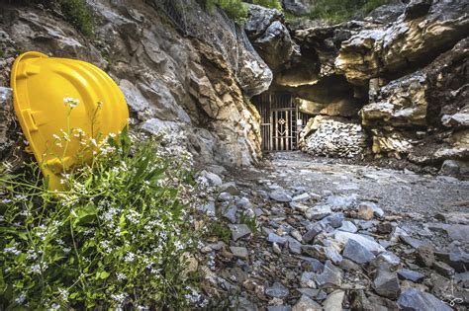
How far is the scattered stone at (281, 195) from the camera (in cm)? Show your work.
Edge pixels: (269, 193), (291, 198)
Physical size ≈ 34.0 cm
Apparent size = sqrt((291 - 269)^2 + (198 - 193)^2) = 23 px
Focal length ≈ 220 px
Depth = focal length * physical size / apparent size = 220 * 34.0 / 23 = 325.2 cm
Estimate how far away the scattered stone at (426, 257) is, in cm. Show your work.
Edge pixels: (425, 245), (425, 266)
Physical size ≈ 18.3 cm
Apparent size = 266 - 245 = 21 px
Depth = focal length * physical size / apparent size = 220 * 18.3 / 21 = 191.7 cm
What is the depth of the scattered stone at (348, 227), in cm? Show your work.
Edge pixels: (338, 227), (357, 231)
Physical size ≈ 20.9 cm
Apparent size = sqrt((357 - 338)^2 + (231 - 227)^2) = 19 px
Depth = focal length * physical size / apparent size = 220 * 20.9 / 19 = 242.0 cm
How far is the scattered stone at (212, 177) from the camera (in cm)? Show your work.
Edge pixels: (199, 173), (222, 183)
Physical size ≈ 35.4 cm
Apparent size = sqrt((222 - 199)^2 + (183 - 173)^2) = 25 px
Depth = focal length * physical size / apparent size = 220 * 35.4 / 25 = 311.5 cm
